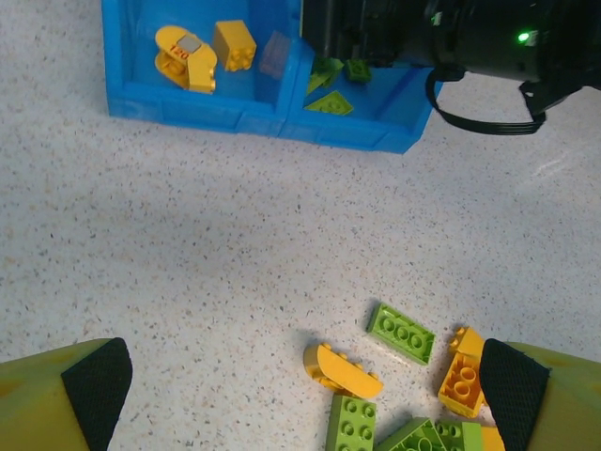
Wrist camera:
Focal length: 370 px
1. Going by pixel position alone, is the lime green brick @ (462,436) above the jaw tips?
no
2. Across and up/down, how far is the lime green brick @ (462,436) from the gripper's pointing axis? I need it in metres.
right: 0.132 metres, down: 0.221 metres
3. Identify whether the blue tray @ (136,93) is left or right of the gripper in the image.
left
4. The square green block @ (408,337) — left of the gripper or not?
no
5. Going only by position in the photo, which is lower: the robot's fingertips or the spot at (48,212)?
the robot's fingertips
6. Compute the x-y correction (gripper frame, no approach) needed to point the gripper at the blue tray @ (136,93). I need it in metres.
left: 0.139 metres, up: 0.034 metres
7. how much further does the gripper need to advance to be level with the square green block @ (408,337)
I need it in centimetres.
approx. 19.2 centimetres
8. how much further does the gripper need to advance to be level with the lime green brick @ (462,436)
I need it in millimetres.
approx. 124 millimetres
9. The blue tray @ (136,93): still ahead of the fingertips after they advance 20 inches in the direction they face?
no
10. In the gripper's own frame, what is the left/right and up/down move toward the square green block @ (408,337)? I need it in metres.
right: 0.096 metres, down: 0.177 metres
